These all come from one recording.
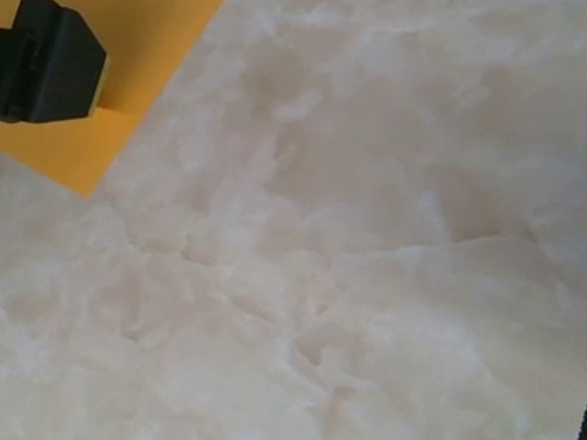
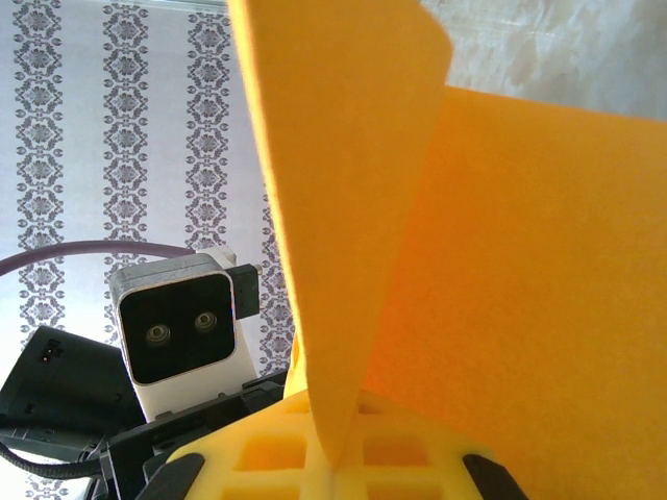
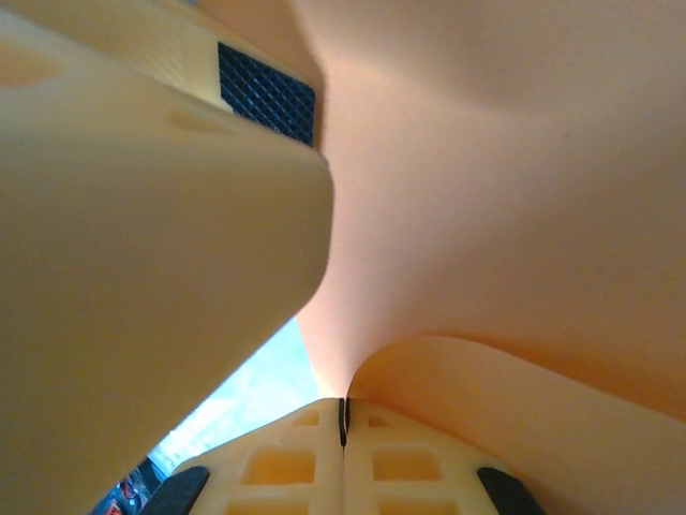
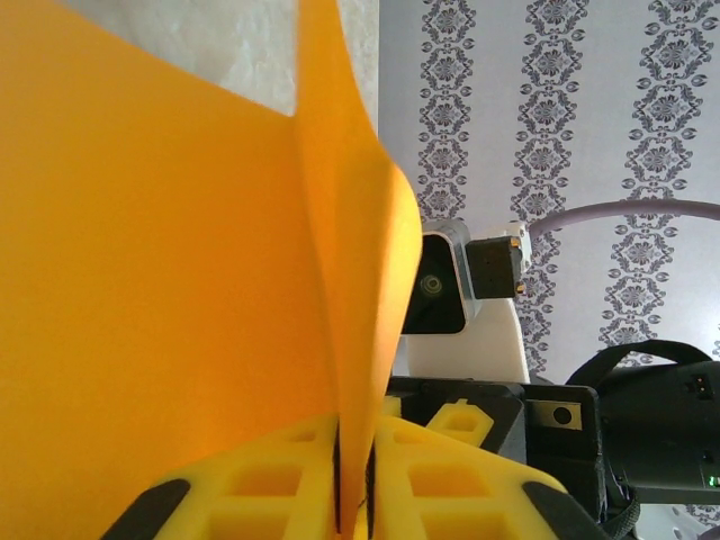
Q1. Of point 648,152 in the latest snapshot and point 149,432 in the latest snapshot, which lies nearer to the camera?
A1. Point 149,432 in the latest snapshot

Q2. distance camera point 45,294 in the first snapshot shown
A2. Approximately 32.8 centimeters

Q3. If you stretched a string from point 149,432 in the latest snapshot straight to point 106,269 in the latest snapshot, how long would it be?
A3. Approximately 6.5 centimeters

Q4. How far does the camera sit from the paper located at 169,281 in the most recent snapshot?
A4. Approximately 18.3 centimeters

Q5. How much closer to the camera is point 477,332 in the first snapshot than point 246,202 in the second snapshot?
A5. 47.7 centimeters

